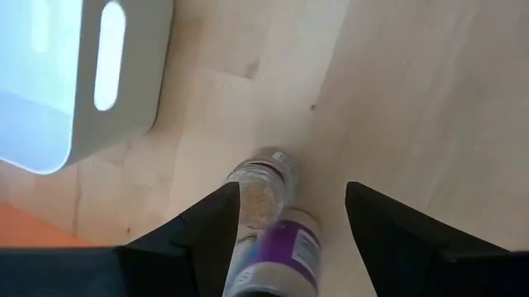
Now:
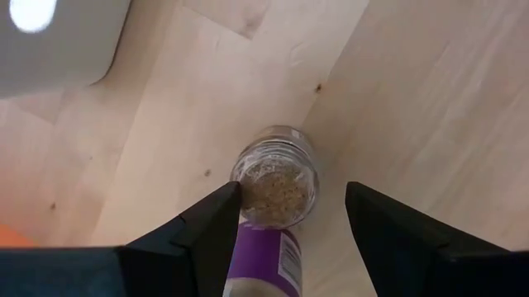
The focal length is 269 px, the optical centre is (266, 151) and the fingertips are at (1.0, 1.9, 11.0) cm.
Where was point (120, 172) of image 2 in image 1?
[172, 195]
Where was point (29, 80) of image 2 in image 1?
[106, 140]
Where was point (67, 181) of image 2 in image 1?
[135, 208]
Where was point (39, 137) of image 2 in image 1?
[113, 177]
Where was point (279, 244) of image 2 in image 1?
[295, 237]
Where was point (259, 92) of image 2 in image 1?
[265, 119]
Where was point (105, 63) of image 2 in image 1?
[151, 117]
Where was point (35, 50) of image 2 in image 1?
[109, 120]
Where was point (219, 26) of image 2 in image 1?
[228, 75]
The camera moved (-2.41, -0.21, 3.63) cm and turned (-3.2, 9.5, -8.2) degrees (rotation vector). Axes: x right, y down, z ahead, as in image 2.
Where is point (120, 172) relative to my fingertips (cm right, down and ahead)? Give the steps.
In image 1: (172, 195)
Lens distortion: small
With the camera's turn undone = (172, 195) rotated by (3.2, -9.5, 8.2) degrees = (115, 164)
Disparity in y = 164 - 172 = -8 px, too small to triangulate
Estimated depth ≈ 17.5 cm
Right of the camera = (x - centre x) × depth / focal length = (120 - 266) × 17.5 / 269 = -9.5 cm
Down from the camera = (y - centre y) × depth / focal length = (172 - 151) × 17.5 / 269 = 1.4 cm
Offset = (right, down, depth) - fingertips = (-9.5, 1.4, 17.5) - (1.0, 1.9, 11.0) = (-10.5, -0.5, 6.5) cm
Is that point where the fingertips would close? no
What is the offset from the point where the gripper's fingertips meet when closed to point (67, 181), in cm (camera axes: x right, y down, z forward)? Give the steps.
In image 1: (135, 208)
Lens distortion: small
With the camera's turn undone = (135, 208) rotated by (3.2, -9.5, 8.2) degrees = (69, 173)
Disparity in y = 173 - 181 = -8 px, too small to triangulate
Estimated depth ≈ 18.1 cm
Right of the camera ≈ -13.6 cm
Down from the camera ≈ 2.0 cm
Offset = (right, down, depth) - fingertips = (-13.6, 2.0, 18.1) - (1.0, 1.9, 11.0) = (-14.6, 0.1, 7.1) cm
Is that point where the fingertips would close? no
